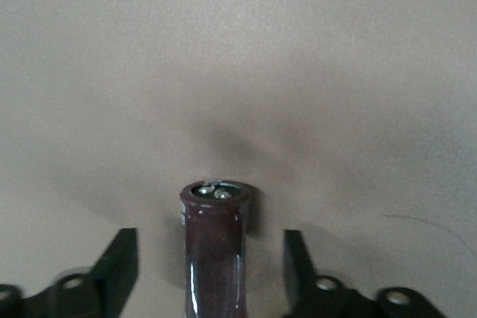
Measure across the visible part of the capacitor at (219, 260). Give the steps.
True size ≈ 2.4 cm
Endpoints: (186, 260), (244, 260)
Apparent size = 244 - 186 = 58 px
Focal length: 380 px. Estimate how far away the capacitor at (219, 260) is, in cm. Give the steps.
Depth = focal length × true size / apparent size = 380 × 2.4 / 58 = 15.7 cm
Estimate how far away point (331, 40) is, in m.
0.15
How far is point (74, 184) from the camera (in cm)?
18.3
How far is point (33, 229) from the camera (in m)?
0.19
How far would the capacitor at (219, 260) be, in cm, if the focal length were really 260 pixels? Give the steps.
Depth = focal length × true size / apparent size = 260 × 2.4 / 58 = 10.8 cm
